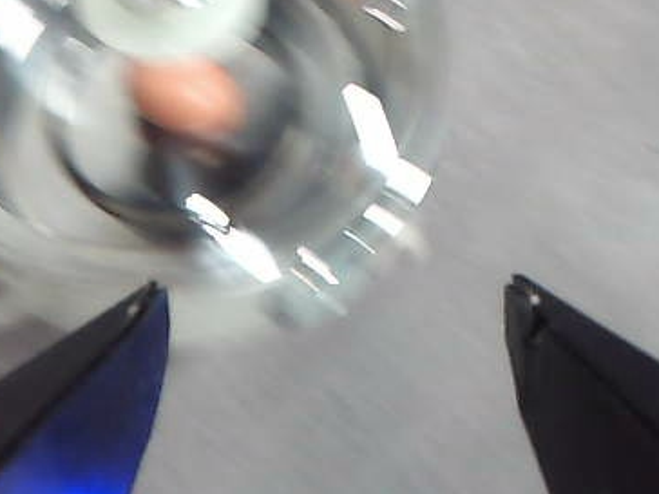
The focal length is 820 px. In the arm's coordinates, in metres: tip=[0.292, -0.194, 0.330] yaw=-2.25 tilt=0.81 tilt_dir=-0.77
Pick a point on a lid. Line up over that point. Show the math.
Lid: at (151, 44)
Where the gripper would land: (277, 466)
Gap right in the picture ≈ -0.057 m
Gap up in the picture ≈ 0.135 m
Picture right, in the arm's axes = (cos(yaw), sin(yaw)) = (cos(-2.25), sin(-2.25)) = (-0.628, -0.778)
Picture up, in the arm's axes = (-sin(yaw), cos(yaw)) = (0.778, -0.628)
Move = gap right * picture right + gap up * picture up = -0.057 * (-0.628, -0.778) + 0.135 * (0.778, -0.628) = (0.141, -0.040) m
New position = tip + move = (0.292, -0.194) + (0.141, -0.040) = (0.433, -0.234) m
Distance to move = sqrt(0.141^2 + (-0.040)^2) = 0.147 m
Lined up to begin with (within 0.02 m)? 0.147 >= 0.02, so no
